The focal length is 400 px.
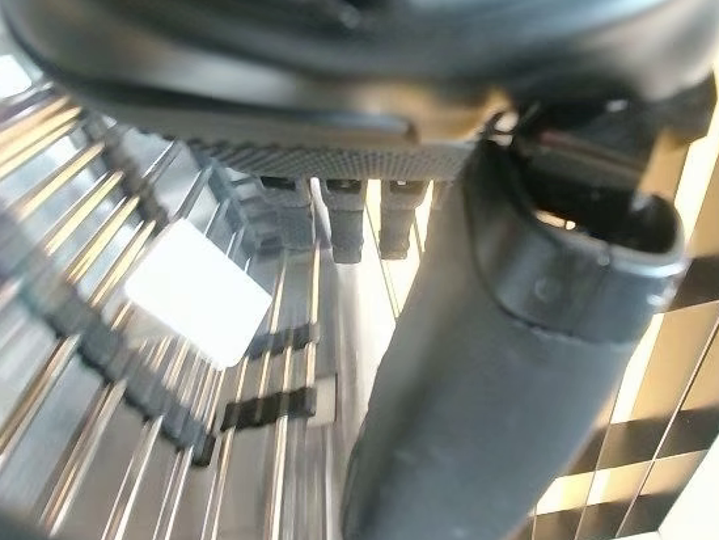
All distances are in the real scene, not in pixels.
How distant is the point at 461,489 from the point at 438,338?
34 millimetres

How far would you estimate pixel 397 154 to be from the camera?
6.6 centimetres

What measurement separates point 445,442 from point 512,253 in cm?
3.9

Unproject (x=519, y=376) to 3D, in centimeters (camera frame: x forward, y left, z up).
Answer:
(5.8, -2.5, -1.6)

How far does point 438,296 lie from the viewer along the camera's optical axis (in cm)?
6.3

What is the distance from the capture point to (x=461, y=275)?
58mm

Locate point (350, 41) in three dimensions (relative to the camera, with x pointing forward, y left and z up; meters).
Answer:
(0.050, 0.001, 0.027)

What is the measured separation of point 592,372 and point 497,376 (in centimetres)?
1.4

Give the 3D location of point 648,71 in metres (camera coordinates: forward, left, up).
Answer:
(0.045, -0.034, 0.024)

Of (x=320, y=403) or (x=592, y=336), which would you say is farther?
(x=320, y=403)

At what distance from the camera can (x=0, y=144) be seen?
0.149 meters

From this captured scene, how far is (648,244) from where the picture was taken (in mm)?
54

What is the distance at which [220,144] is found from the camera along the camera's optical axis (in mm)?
67

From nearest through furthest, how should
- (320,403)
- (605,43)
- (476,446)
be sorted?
(605,43), (476,446), (320,403)

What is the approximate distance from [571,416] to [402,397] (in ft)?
0.096

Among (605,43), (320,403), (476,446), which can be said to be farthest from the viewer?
(320,403)

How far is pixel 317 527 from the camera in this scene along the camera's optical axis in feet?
0.762

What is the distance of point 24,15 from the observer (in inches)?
2.03

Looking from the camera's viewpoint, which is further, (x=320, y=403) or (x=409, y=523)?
(x=320, y=403)

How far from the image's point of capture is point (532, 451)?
66 millimetres

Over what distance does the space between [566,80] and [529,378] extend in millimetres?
41

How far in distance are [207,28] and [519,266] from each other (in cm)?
4.7
